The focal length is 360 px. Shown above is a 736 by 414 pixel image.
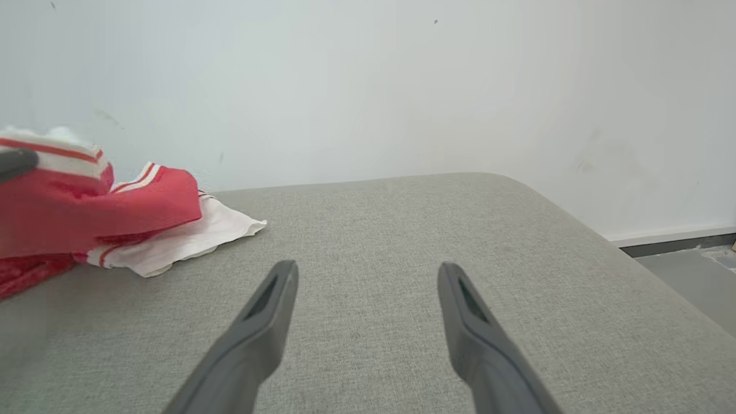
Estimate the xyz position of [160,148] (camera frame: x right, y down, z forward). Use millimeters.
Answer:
(-351, -98, 611)

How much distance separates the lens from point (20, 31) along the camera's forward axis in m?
0.503

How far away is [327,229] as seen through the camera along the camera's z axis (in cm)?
35.5

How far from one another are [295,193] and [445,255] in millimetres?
212

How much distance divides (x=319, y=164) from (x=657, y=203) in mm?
812

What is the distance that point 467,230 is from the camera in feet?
1.181

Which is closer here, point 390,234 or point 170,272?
point 170,272

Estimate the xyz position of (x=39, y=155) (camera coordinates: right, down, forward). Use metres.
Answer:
(-0.164, -0.026, 0.176)

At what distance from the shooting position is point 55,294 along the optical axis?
265 mm

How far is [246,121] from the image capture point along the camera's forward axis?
2.015 feet

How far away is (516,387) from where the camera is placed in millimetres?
71

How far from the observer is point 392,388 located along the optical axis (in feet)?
0.680

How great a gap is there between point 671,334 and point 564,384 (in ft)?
0.363

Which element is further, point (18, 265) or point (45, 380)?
point (18, 265)

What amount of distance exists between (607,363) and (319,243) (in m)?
0.235

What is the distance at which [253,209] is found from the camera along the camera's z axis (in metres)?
0.401

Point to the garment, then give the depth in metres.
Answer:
(52, 213), 0.203 metres

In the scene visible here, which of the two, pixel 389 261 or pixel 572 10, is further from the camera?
pixel 572 10
